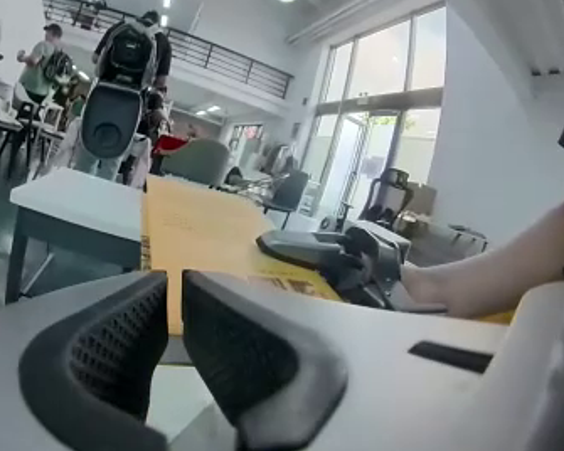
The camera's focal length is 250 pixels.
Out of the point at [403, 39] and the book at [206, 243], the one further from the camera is the point at [403, 39].
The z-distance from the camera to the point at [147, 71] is 104 centimeters.
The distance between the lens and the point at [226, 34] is 523 centimeters.
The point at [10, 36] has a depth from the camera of 142 centimeters.
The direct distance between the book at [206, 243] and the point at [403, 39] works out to 608 centimeters.
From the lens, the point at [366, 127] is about 516 centimeters away.
